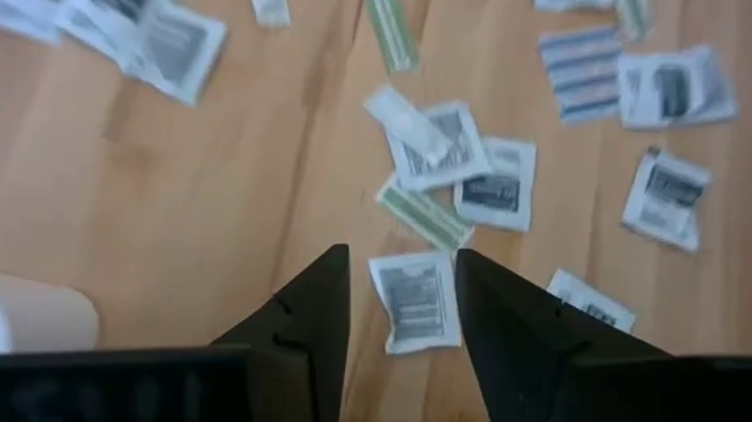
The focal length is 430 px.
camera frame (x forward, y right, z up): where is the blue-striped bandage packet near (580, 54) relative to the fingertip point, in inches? (7.0, 5.2, 4.4)
